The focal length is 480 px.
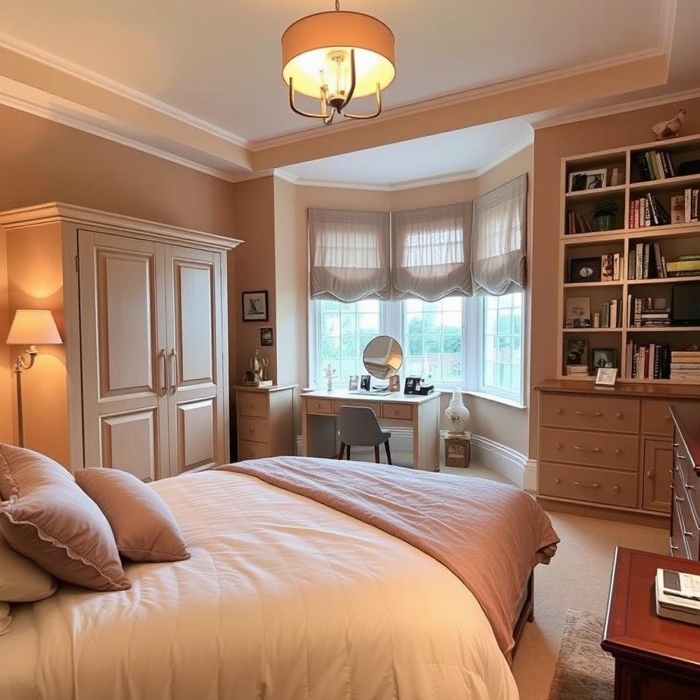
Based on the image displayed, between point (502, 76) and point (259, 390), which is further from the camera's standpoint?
point (259, 390)

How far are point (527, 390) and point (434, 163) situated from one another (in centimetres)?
217

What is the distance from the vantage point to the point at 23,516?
117 centimetres

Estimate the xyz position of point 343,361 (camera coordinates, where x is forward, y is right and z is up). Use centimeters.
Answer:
(509, -7, -12)

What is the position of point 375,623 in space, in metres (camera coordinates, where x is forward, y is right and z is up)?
(1.20, 0.06, -0.68)

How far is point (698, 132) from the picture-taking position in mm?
3004

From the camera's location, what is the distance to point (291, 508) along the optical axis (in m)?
1.83

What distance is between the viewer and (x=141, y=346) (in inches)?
125

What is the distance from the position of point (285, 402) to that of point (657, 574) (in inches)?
137

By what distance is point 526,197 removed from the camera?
376cm

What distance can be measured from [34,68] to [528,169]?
3449 mm

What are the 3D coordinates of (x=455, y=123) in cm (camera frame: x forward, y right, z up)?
(347, 78, 167)

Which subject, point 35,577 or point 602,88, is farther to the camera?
point 602,88

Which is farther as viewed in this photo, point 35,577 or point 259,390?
point 259,390

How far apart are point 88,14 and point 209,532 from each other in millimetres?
2707

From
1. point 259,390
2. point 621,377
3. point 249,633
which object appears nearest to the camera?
point 249,633

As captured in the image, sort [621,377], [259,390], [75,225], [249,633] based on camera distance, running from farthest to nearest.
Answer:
[259,390]
[621,377]
[75,225]
[249,633]

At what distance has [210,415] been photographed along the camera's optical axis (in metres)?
3.73

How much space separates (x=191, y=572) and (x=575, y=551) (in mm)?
2342

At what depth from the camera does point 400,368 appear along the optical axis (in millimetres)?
4690

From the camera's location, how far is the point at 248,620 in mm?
1182

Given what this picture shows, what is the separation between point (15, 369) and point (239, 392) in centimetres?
182

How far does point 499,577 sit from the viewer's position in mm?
1535
